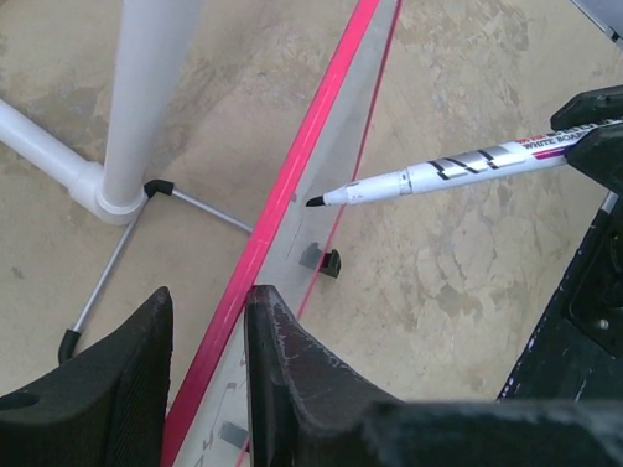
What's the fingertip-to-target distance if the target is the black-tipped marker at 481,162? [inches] about 4 in
